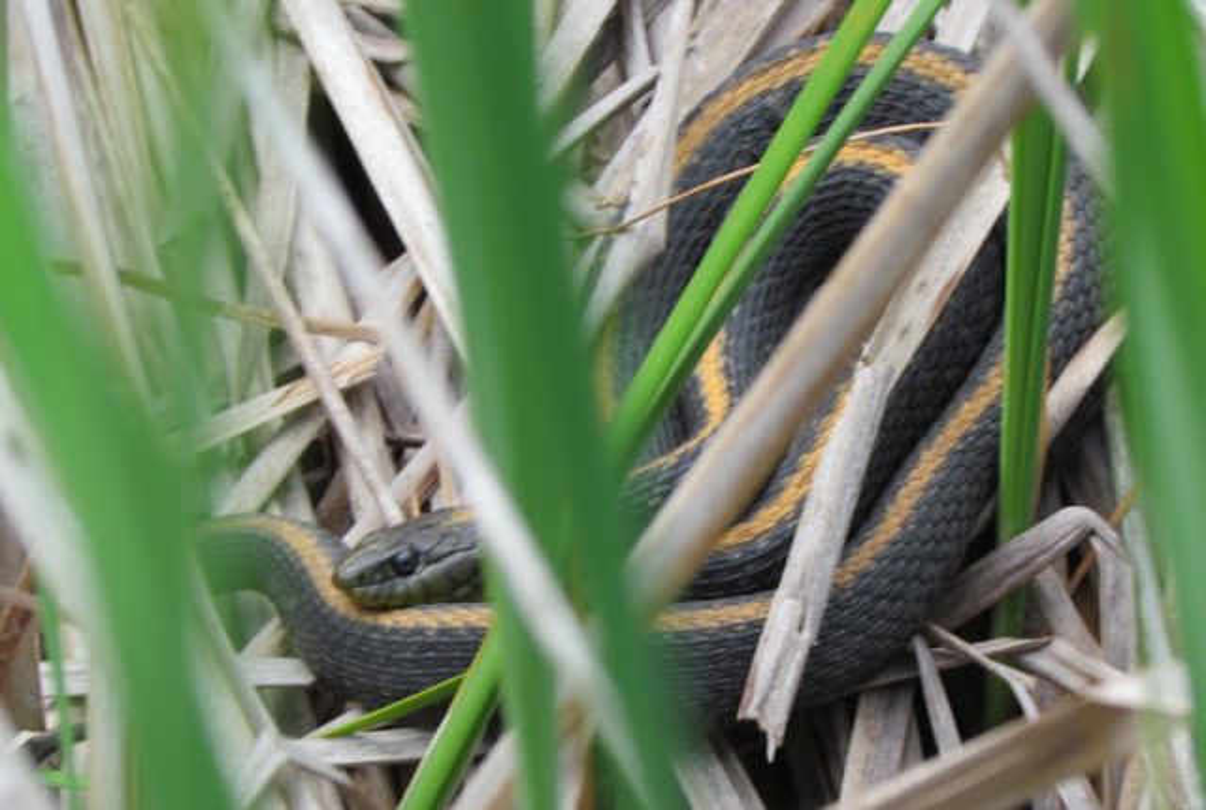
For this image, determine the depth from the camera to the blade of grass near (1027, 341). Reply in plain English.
The range from the camera to the blade of grass near (1027, 341) is 50.5 centimetres.
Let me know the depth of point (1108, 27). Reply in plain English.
Point (1108, 27) sits 31.2 centimetres from the camera.
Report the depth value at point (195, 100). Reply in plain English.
Point (195, 100) is at a depth of 32.2 centimetres.
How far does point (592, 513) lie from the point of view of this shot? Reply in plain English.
The range from the camera to point (592, 513) is 31.8 centimetres.
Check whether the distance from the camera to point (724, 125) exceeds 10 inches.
yes
